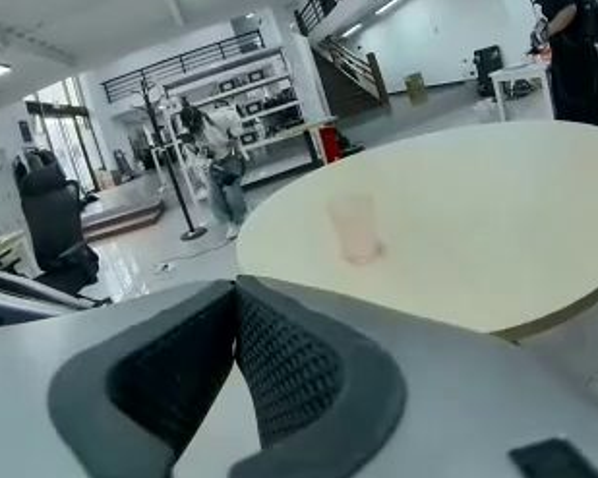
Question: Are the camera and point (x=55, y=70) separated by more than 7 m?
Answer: No

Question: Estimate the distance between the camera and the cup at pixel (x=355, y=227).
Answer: ~0.53 m

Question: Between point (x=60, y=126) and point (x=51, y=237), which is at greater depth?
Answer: Point (x=60, y=126)

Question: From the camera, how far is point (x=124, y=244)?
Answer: ~3.24 m

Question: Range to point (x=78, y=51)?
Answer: ~2.99 m

